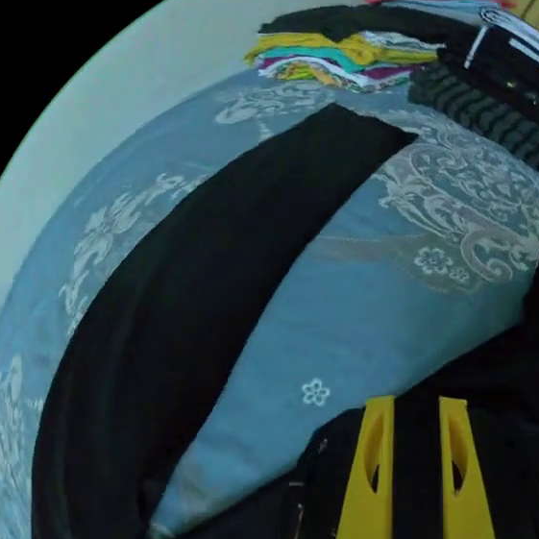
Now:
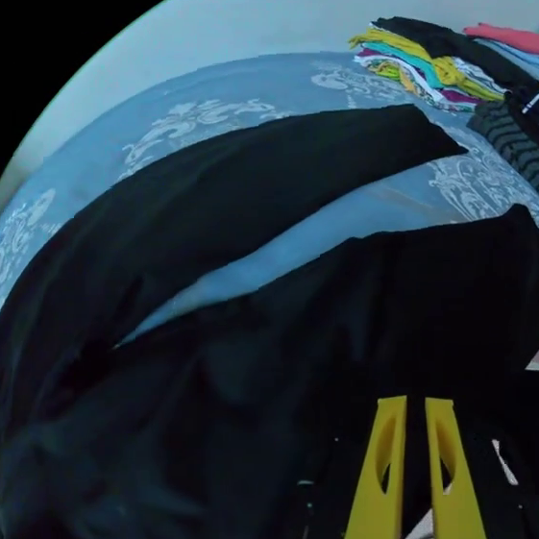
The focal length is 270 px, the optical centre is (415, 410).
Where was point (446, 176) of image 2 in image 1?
[399, 183]
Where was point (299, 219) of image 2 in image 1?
[248, 333]
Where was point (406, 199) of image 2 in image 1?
[359, 243]
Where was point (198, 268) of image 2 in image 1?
[178, 432]
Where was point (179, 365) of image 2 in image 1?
[208, 535]
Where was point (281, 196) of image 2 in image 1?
[220, 309]
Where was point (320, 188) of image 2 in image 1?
[257, 278]
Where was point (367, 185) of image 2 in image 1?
[309, 246]
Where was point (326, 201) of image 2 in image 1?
[268, 293]
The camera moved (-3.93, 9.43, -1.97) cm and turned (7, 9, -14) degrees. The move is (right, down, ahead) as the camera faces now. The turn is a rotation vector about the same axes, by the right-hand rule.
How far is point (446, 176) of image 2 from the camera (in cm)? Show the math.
Same point in image 1: (399, 183)
Lens distortion: too large to triangulate
Depth ≈ 27.4 cm
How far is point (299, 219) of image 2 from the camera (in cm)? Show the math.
Same point in image 1: (248, 333)
Lens distortion: too large to triangulate
Depth ≈ 18.6 cm
